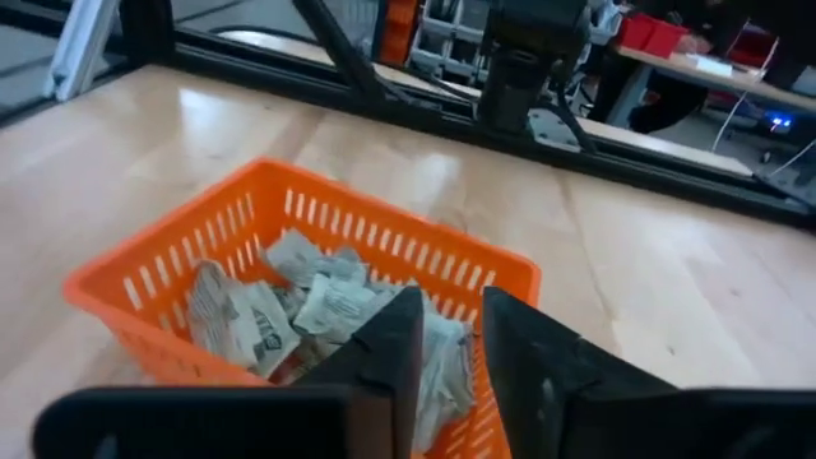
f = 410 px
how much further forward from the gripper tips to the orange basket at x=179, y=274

roughly 55 millimetres

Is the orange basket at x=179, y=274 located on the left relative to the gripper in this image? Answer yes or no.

yes

